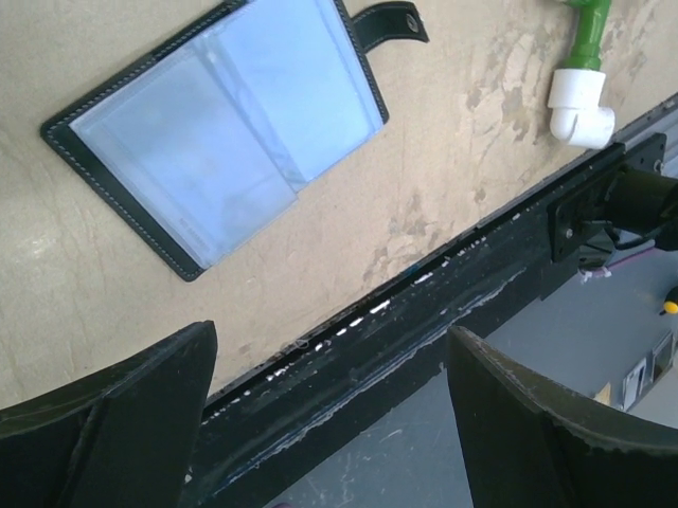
The point at (648, 229): less than 29 inches from camera? True or false?
=> True.
quick q: the point at (32, 459) farther from cam than the point at (416, 283)? True or false?
=> False.
Estimate the distance between the camera and the point at (309, 60).
=> Approximately 9.4 inches.
